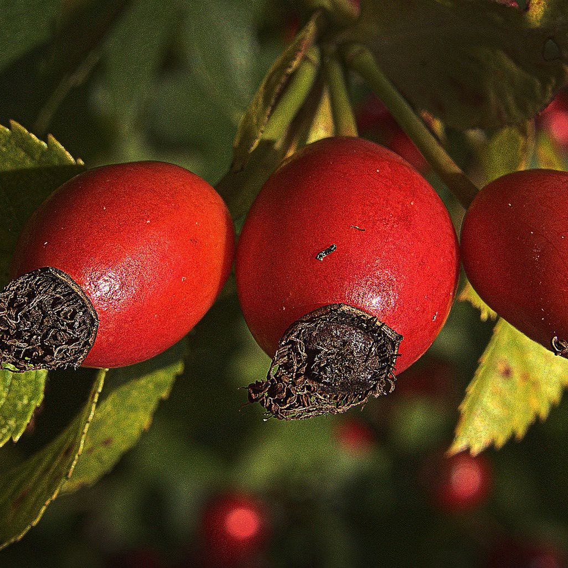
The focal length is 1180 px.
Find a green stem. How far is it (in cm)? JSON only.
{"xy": [269, 141], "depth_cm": 8.1}
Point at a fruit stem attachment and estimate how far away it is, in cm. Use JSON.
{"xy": [410, 123], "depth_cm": 8.4}
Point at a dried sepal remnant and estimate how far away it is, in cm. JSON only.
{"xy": [329, 364], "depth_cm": 6.6}
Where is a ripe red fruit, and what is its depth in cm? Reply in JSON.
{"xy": [107, 272], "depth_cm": 6.7}
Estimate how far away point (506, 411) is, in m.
0.098
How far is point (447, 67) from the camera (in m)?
0.082
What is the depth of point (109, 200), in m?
0.068
